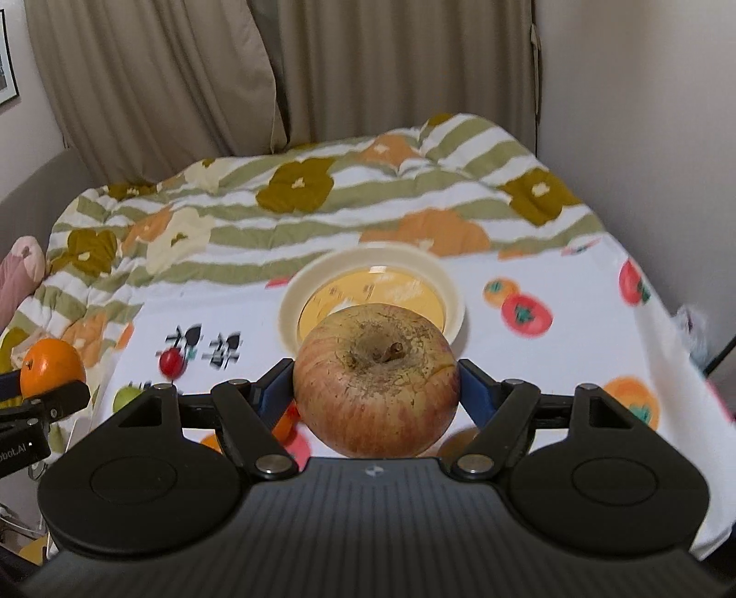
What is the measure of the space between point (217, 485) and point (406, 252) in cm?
38.1

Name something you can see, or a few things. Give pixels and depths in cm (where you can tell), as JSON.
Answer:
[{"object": "orange", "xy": [51, 365]}, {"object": "bowl", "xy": [372, 287], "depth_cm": 41.0}, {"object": "russet red-yellow apple", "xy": [376, 382], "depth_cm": 10.8}]

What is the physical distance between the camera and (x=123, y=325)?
0.718 m

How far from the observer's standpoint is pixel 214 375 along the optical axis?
13.75 inches

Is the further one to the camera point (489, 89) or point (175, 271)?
point (489, 89)

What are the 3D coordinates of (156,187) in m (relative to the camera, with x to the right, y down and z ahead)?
(-1.003, -0.439, 1.321)

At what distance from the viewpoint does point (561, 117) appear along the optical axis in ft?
3.404

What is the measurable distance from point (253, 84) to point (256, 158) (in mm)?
275

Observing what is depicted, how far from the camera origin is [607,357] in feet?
0.975

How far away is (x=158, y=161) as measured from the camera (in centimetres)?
130.8

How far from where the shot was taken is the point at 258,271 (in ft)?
2.578

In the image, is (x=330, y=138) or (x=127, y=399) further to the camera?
(x=330, y=138)

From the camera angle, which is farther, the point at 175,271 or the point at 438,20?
the point at 438,20

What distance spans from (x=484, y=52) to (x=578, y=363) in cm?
129.0

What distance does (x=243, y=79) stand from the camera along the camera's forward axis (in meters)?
0.990

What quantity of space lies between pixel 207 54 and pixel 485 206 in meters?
1.099

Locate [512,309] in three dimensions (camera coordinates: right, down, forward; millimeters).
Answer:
(158, 30, 366)

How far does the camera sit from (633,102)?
63.7 centimetres
